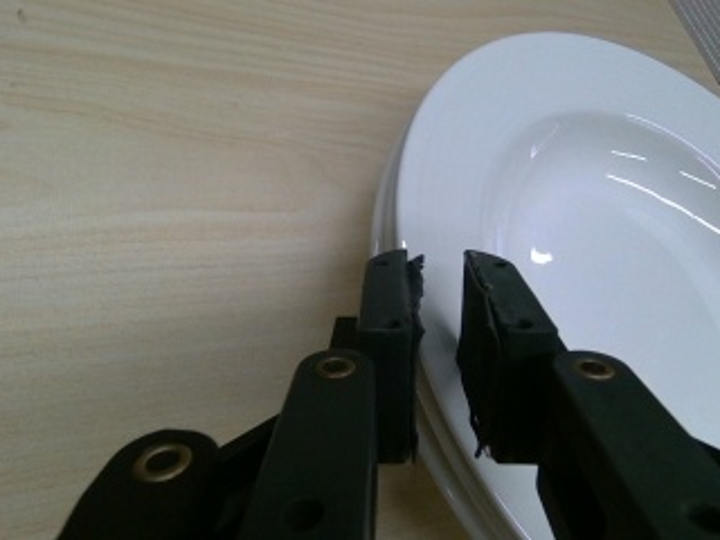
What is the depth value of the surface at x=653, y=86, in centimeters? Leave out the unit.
19.4
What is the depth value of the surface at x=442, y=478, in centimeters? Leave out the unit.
9.3
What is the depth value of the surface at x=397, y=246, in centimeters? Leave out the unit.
11.2
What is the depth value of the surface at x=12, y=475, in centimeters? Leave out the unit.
11.7
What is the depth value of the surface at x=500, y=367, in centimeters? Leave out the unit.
7.5
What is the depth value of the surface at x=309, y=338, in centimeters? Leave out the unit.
15.4
